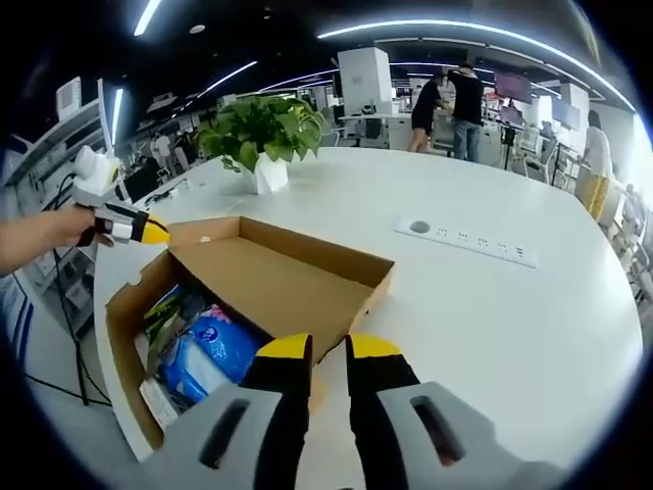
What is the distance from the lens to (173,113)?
13.946 ft

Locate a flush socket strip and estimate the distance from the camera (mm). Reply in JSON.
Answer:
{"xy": [469, 240], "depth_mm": 332}

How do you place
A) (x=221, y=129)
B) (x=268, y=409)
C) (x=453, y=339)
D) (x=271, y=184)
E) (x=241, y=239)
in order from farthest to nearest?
1. (x=271, y=184)
2. (x=221, y=129)
3. (x=241, y=239)
4. (x=453, y=339)
5. (x=268, y=409)

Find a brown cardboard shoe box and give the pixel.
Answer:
(120,342)

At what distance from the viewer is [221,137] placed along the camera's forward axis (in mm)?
481

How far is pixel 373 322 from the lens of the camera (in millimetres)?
243

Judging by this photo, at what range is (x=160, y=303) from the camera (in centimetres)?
25.4

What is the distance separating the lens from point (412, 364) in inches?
7.44

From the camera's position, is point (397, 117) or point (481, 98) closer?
point (481, 98)

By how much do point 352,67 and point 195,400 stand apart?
5901 mm

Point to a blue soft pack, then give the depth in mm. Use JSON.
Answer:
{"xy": [209, 352], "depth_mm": 147}

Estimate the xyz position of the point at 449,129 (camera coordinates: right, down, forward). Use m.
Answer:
(1.556, -1.425, 2.150)

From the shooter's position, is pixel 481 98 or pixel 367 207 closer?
pixel 367 207

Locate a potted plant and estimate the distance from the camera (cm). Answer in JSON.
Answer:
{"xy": [260, 128], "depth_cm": 48.5}

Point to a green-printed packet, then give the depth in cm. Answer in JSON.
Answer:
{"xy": [163, 306], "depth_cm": 24.9}

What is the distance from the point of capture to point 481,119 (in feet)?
5.700

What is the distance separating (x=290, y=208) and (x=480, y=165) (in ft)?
2.483

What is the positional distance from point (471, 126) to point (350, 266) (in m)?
2.618

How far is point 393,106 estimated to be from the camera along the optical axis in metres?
3.022

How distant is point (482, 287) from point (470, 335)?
0.283 feet

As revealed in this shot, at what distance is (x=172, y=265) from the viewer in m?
0.279

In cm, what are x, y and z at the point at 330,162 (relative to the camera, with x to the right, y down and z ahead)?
(1.1, -30.6, 80.5)
